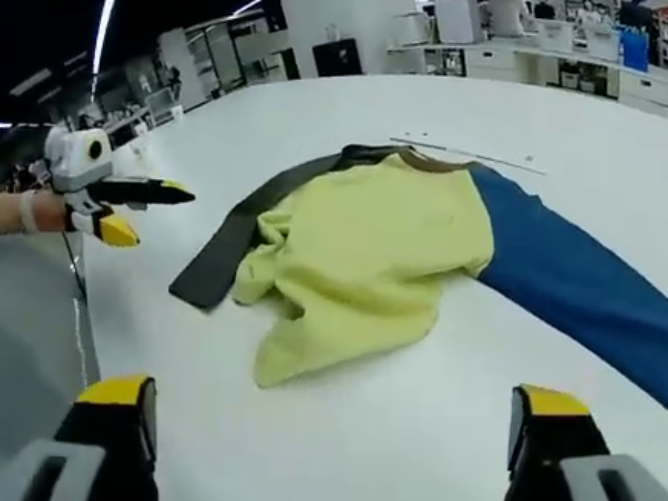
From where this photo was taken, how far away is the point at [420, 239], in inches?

It's roughly 11.8 inches from the lens.

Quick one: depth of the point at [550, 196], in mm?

About 332 millimetres.

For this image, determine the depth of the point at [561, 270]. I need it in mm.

Maybe 240 millimetres.

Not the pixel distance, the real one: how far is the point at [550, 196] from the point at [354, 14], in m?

Just about 2.776 metres.

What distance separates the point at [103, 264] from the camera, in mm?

Roughly 434 millimetres.

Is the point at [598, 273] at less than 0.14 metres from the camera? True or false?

False.

